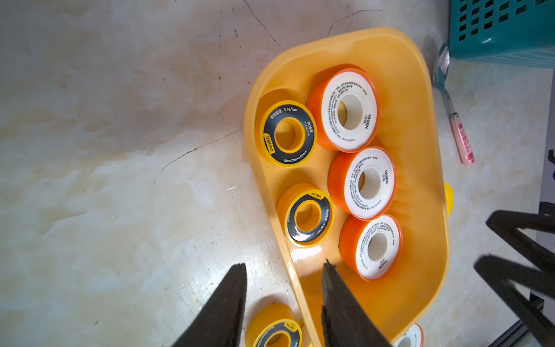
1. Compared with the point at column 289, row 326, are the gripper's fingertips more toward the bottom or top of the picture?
top
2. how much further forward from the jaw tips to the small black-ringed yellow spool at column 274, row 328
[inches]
1.4
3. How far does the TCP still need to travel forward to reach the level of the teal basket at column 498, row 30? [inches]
7.4
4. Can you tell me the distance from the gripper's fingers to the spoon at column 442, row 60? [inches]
12.3
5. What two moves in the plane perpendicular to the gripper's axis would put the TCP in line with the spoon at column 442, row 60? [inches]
right by 8.2, then up by 3.6
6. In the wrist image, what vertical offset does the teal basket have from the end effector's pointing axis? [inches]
up by 4.6
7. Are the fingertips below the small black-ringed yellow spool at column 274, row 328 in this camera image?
no
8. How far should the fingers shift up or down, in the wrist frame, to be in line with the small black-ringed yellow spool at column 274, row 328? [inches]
down by 4.7
